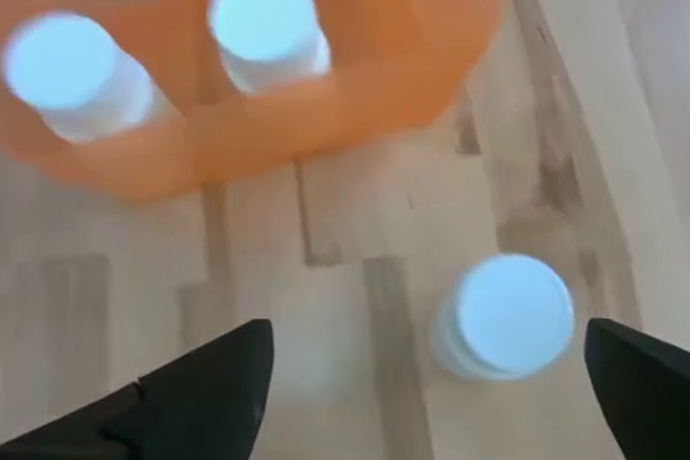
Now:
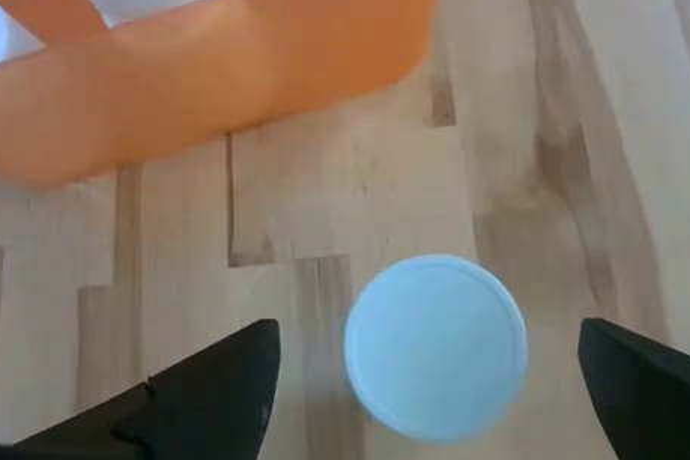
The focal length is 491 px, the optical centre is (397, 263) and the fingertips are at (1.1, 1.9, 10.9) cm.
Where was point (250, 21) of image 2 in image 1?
[335, 92]
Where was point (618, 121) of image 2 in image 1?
[599, 153]
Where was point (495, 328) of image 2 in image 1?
[549, 315]
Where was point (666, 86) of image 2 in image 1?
[632, 127]
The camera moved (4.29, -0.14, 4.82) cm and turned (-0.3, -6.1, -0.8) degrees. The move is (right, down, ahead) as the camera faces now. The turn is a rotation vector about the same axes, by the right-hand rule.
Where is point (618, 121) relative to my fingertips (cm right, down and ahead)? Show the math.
In image 1: (599, 153)
Lens distortion: small
With the camera's turn undone = (599, 153) rotated by (0.3, 6.1, 0.8) degrees = (665, 148)
Parallax in x = 665 - 618 = 47 px
Pixels from centre = 665 - 397 = 268 px
Depth = (focal length × move right - pixels from centre × move ahead) / parallax = (491 × 4.29 - 268 × 4.82) / 47 = (2106.39 - 1291.76) / 47 = 814.63 / 47 = 17.3 cm
Right of the camera = (x - centre x) × depth / focal length = (618 - 397) × 17.3 / 491 = 7.8 cm
Down from the camera = (y - centre y) × depth / focal length = (121 - 263) × 17.3 / 491 = -5.0 cm
From the fingertips = (right, down, depth) - fingertips = (7.8, -5.0, 17.3) - (1.1, 1.9, 10.9) = (6.7, -6.9, 6.4) cm
Between the fingers? no
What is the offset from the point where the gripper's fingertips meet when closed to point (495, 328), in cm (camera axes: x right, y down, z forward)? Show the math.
In image 1: (549, 315)
Lens distortion: small
With the camera's turn undone = (549, 315) rotated by (0.3, 6.1, 0.8) degrees = (608, 317)
Parallax in x = 608 - 495 = 113 px
Pixels from centre = 608 - 397 = 211 px
Depth = (focal length × move right - pixels from centre × move ahead) / parallax = (491 × 4.29 - 211 × 4.82) / 113 = (2106.39 - 1017.02) / 113 = 1089.37 / 113 = 9.6 cm
Right of the camera = (x - centre x) × depth / focal length = (495 - 397) × 9.6 / 491 = 1.9 cm
Down from the camera = (y - centre y) × depth / focal length = (328 - 263) × 9.6 / 491 = 1.3 cm
From the fingertips = (right, down, depth) - fingertips = (1.9, 1.3, 9.6) - (1.1, 1.9, 10.9) = (0.8, -0.6, -1.3) cm
Between the fingers? yes
